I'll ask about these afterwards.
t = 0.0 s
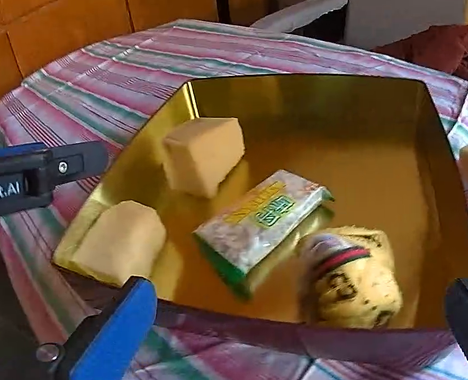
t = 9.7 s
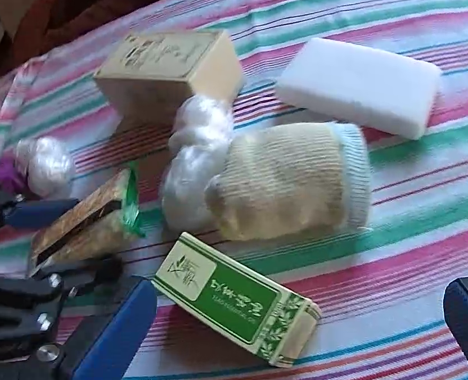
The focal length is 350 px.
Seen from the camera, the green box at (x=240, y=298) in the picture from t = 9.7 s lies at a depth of 14 centimetres.
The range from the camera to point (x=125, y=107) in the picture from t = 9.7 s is 25 centimetres.
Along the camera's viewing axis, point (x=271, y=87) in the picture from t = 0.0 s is 38 centimetres out.
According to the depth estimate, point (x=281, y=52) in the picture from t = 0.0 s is 55 centimetres from the camera.
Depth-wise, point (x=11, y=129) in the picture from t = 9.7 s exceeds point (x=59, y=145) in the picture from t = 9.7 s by 9 centimetres.
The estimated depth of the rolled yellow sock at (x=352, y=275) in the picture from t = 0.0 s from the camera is 16 centimetres.
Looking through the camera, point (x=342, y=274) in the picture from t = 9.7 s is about 16 centimetres away.
